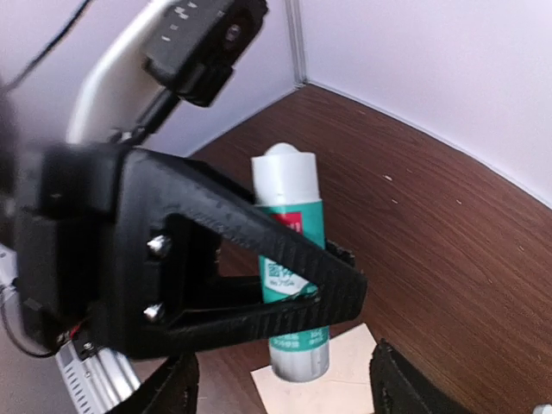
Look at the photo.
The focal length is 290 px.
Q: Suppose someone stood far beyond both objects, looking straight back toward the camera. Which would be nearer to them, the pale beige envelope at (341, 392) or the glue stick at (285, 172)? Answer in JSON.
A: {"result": "the pale beige envelope"}
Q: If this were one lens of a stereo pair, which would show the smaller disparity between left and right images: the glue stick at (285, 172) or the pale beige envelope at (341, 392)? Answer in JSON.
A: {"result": "the pale beige envelope"}
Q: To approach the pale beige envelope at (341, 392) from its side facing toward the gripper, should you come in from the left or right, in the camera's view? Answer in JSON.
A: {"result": "left"}
